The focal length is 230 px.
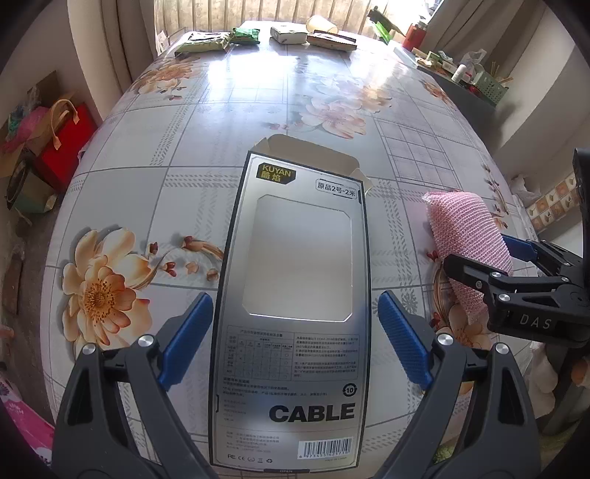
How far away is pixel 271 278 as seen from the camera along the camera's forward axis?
11.0 cm

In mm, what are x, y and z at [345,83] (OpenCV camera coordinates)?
(70, -217, 267)

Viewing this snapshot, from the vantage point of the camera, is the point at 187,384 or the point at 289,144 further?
the point at 289,144

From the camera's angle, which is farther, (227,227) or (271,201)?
(227,227)

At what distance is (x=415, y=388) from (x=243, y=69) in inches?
15.88

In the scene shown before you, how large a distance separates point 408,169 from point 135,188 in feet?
0.831

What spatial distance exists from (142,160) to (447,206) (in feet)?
0.868

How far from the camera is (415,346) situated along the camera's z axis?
0.235ft

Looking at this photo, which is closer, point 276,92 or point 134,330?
point 134,330

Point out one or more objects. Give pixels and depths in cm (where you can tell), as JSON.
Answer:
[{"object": "floral table", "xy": [229, 122], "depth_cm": 19.7}, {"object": "flat cable box", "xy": [295, 295]}, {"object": "pink sponge", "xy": [465, 228], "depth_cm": 14.3}]

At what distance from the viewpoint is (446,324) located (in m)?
0.142

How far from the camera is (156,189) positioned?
0.154 metres

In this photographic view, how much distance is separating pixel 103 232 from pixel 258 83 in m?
0.238

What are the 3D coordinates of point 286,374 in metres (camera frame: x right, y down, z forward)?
(-0.005, 0.066, 0.093)

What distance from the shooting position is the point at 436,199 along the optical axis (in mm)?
157

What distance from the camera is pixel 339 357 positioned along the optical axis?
0.100 meters

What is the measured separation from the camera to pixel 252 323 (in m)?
0.100

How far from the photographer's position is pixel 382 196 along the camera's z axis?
182 mm
